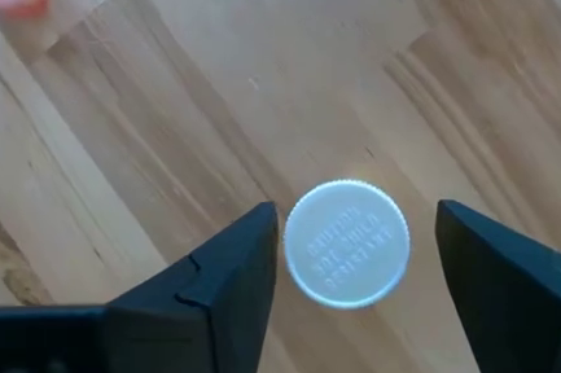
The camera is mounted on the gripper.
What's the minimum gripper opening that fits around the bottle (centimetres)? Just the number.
2.6

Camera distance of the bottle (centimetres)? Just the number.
8.6

